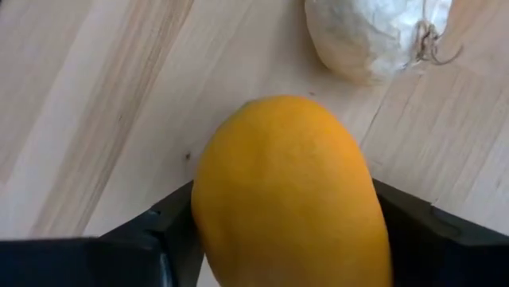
> What is the lateral distance, with direction, from the gripper tips to the garlic bulb?
1. 0.9 in to the right
2. 0.9 in to the left
1. 0.9 in to the right
